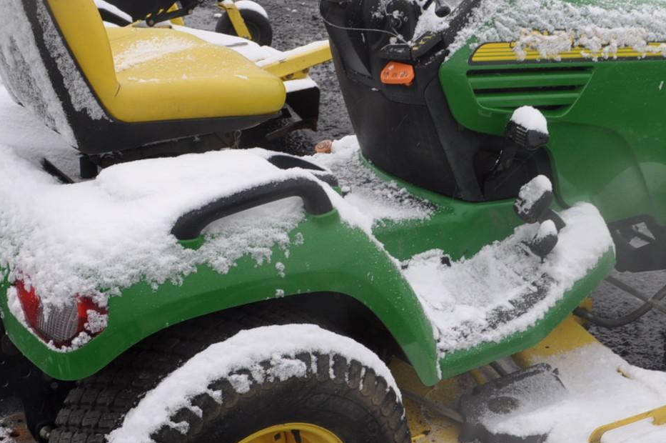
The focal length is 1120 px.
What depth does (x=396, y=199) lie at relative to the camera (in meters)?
3.06

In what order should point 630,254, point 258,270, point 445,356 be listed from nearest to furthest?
point 258,270 → point 445,356 → point 630,254

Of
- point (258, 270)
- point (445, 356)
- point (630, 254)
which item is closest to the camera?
point (258, 270)

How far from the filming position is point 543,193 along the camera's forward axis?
114 inches

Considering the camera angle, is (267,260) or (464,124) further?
(464,124)

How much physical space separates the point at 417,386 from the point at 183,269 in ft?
3.16

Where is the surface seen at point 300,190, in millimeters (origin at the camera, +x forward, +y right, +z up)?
(2336, -66, 64)

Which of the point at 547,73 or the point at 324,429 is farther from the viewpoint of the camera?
the point at 547,73

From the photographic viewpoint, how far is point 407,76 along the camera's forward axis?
115 inches

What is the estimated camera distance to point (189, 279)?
2213 millimetres

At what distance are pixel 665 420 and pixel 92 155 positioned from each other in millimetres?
1589

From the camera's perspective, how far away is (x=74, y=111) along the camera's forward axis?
7.85 feet

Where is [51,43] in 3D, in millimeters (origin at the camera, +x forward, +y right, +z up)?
(2317, -564, 357)

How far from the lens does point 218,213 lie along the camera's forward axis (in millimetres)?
2261

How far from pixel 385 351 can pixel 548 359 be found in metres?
0.63

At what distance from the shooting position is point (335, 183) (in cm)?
280

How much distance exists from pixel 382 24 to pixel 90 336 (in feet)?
4.13

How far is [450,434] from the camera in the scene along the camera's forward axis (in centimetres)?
283

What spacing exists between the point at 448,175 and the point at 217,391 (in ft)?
3.56

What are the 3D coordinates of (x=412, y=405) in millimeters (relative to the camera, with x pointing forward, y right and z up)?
(2927, 211, -482)

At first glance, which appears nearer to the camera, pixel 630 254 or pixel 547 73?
pixel 547 73

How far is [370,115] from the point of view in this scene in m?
3.15

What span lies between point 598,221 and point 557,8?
60cm
